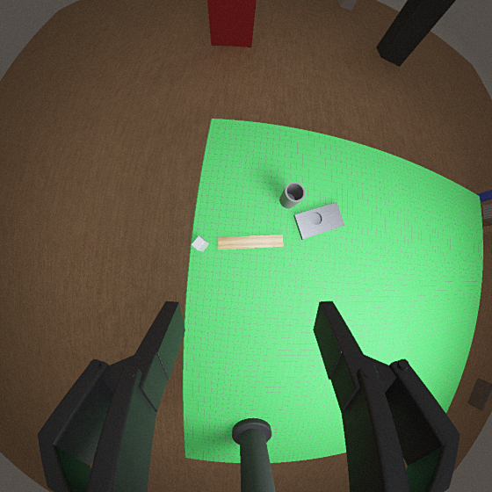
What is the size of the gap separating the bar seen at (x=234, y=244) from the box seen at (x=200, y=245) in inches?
0.6 in.
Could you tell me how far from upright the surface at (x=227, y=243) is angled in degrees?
89°.
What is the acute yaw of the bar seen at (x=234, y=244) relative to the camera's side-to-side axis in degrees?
3°.
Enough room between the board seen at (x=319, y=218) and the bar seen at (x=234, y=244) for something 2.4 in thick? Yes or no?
No.
